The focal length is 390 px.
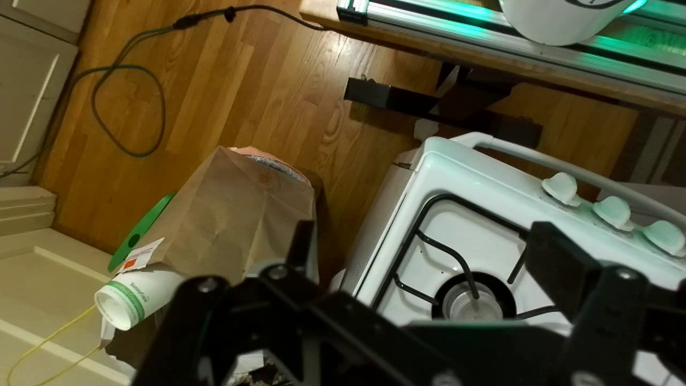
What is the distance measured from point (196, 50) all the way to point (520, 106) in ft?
3.810

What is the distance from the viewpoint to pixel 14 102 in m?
1.357

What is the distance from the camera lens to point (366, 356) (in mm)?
78

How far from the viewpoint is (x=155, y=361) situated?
0.082 m

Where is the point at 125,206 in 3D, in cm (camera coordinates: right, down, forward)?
(-86.2, 4.7, 154.0)

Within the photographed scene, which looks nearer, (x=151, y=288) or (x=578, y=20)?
(x=578, y=20)

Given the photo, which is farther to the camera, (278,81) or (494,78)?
(278,81)

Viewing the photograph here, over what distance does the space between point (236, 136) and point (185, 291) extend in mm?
1419

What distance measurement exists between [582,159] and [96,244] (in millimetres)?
1825

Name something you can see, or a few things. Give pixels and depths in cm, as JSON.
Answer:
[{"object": "desk", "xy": [429, 42], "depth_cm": 49.0}]

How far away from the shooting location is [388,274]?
46.2 centimetres

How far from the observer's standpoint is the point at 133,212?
153.7 cm

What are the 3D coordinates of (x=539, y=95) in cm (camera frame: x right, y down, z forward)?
(64.1, -33.0, 130.5)

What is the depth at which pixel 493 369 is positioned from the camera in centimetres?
8.3

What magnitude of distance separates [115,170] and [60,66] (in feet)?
1.388

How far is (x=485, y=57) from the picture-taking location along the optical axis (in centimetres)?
48.6

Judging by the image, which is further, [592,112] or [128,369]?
[592,112]

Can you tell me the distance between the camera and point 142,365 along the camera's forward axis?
0.082 metres
